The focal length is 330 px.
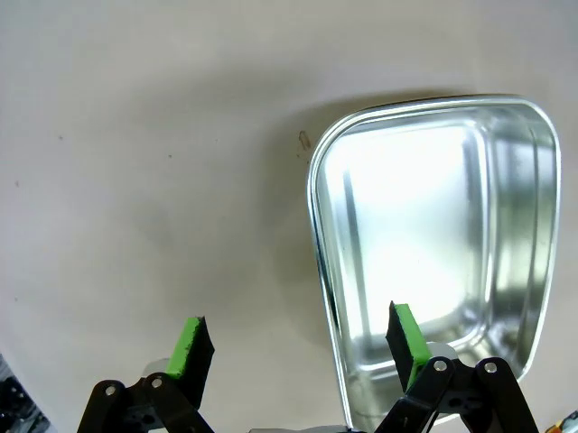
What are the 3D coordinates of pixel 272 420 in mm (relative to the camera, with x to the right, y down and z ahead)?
(-13, 157, 226)

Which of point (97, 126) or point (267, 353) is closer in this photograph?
point (97, 126)

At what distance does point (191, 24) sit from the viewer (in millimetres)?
146

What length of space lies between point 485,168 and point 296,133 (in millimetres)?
117

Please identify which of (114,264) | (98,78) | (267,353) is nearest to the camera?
(98,78)

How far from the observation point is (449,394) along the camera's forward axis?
0.278 ft

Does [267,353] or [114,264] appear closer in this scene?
[114,264]

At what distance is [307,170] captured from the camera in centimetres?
17.1

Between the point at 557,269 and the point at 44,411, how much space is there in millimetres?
500

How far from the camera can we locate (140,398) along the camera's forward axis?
0.09 m

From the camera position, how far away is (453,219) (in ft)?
0.60

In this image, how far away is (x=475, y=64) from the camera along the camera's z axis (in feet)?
0.51

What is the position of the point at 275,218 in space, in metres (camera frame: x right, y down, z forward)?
(-0.007, -0.002, 0.178)

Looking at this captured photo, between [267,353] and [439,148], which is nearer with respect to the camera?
[439,148]

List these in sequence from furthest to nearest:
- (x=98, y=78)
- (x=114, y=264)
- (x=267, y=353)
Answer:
(x=267, y=353) > (x=114, y=264) > (x=98, y=78)

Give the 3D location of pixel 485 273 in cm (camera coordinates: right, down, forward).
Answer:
(13.4, 3.6, 19.5)

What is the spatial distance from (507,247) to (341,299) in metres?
0.11

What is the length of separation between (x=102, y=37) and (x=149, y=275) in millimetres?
145

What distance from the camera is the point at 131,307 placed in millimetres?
192

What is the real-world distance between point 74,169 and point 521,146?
0.26m

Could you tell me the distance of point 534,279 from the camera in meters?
0.15

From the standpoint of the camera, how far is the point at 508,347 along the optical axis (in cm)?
17.6

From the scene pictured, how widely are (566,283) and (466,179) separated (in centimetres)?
15.7
